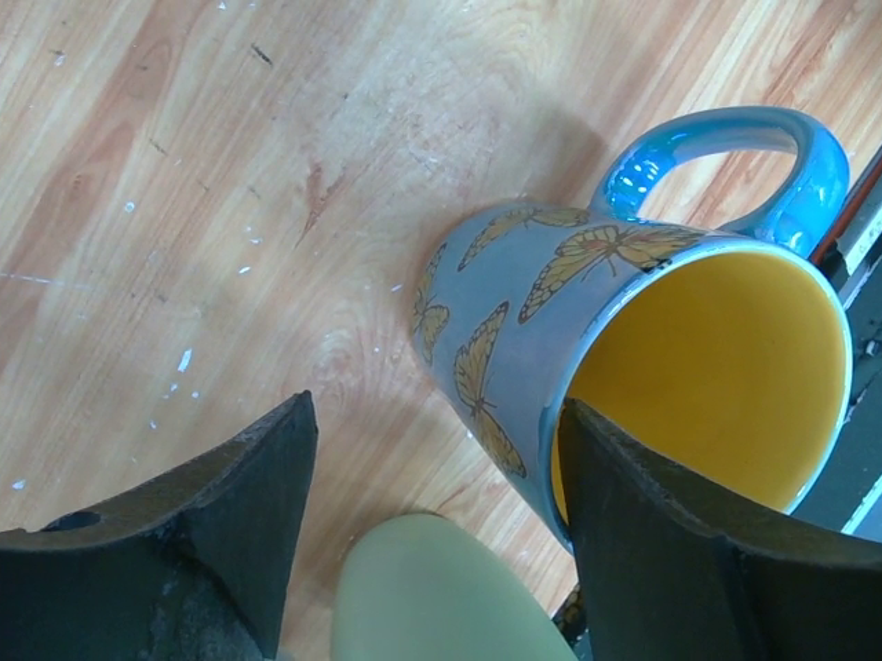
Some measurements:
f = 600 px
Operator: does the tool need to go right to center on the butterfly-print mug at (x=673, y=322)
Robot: yes
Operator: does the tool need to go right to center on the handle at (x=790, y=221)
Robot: yes
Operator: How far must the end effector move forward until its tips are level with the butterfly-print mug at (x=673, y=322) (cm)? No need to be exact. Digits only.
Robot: 4
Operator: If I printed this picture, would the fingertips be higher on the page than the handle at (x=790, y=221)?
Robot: no
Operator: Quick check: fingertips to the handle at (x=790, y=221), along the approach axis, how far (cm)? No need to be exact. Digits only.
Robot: 3
